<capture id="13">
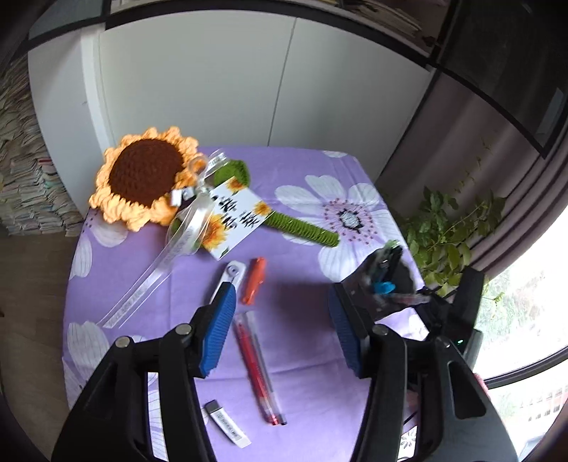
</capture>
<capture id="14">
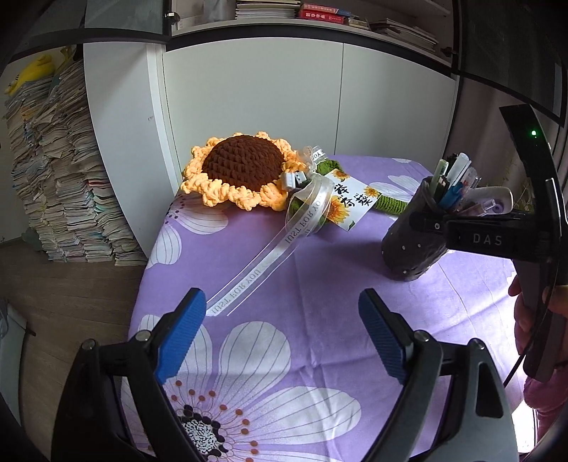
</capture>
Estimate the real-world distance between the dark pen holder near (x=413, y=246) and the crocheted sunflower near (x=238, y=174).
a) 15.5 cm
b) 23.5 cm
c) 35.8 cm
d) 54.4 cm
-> b
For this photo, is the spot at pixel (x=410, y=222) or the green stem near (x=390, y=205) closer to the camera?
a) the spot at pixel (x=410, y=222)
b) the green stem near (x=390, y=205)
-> a
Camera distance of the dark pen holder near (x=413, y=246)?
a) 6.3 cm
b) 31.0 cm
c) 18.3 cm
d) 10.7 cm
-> c
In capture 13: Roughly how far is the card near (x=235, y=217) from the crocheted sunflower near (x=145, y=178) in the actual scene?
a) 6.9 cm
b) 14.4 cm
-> b
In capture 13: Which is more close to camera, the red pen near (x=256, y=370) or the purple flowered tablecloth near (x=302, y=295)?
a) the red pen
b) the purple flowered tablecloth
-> a
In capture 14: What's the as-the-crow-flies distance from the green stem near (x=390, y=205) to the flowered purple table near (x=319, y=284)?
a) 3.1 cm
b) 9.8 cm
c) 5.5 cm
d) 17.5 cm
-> d
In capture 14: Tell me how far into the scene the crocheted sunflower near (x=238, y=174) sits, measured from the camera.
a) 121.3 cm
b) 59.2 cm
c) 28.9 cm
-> c
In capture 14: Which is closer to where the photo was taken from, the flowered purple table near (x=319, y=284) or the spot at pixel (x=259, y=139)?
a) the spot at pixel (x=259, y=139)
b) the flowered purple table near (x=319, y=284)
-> b
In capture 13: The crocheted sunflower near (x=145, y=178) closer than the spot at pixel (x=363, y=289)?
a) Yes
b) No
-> b
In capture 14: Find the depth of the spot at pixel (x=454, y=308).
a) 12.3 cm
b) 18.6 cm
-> b
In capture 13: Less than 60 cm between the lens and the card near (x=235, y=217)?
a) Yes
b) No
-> a
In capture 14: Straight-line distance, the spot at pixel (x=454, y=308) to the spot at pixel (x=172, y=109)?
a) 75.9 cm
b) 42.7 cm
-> a
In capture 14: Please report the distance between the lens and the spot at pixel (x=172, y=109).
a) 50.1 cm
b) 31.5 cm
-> a
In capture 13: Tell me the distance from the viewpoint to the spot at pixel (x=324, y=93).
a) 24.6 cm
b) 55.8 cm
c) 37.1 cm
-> b
